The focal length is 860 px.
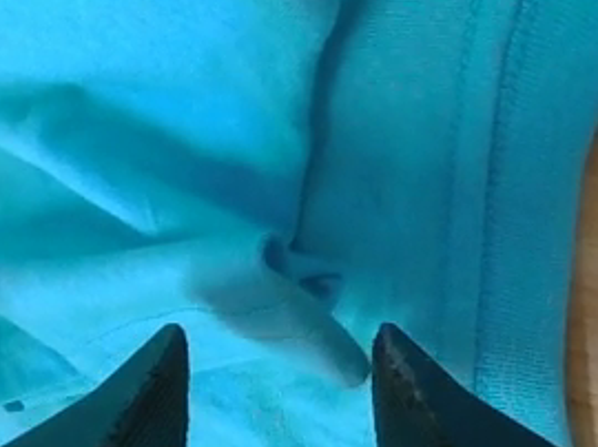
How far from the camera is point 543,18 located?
0.12 m

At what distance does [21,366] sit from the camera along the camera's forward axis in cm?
22.9

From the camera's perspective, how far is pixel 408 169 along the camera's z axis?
0.14m

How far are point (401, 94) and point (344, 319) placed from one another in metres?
0.05

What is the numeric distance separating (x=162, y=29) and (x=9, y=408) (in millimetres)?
147

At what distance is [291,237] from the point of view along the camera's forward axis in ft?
0.52

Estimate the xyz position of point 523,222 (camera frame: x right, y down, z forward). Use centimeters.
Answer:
(3.5, 0.0, 13.5)

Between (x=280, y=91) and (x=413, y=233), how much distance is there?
33mm

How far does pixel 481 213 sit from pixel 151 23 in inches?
2.46

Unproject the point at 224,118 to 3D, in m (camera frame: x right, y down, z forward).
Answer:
(-0.013, -0.018, 0.150)

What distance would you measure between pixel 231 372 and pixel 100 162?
0.06 meters

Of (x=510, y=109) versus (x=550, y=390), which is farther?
(x=550, y=390)

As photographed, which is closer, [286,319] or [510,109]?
[510,109]

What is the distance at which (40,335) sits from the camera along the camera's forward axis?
0.683 ft

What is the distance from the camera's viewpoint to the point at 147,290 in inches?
6.69

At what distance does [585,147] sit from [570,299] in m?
0.03

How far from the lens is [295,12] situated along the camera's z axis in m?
0.13

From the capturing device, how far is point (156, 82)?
0.15m

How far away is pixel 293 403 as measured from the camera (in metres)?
0.19

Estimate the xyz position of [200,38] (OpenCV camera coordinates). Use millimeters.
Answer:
(-16, -30, 140)
